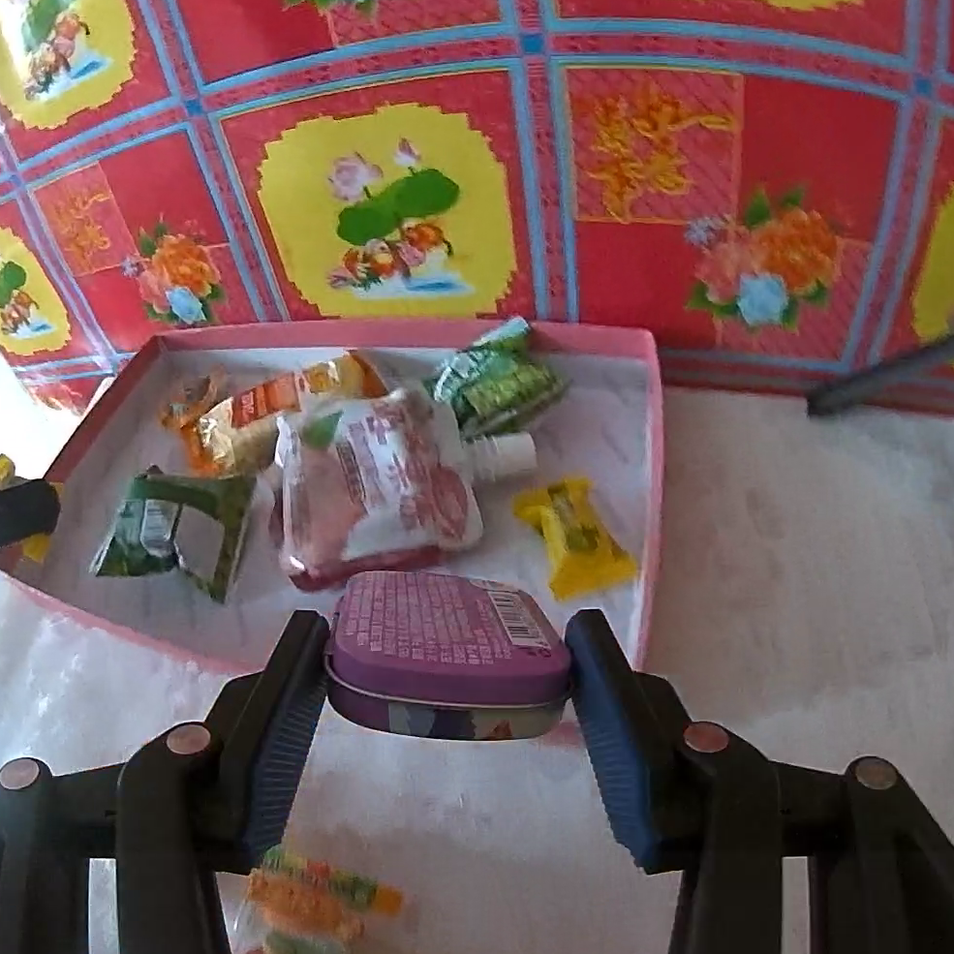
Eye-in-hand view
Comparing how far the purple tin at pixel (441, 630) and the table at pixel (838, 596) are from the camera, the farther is the table.
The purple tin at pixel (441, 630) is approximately 4.5 cm in width.
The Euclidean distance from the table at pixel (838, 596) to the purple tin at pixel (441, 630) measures 16.2 cm.
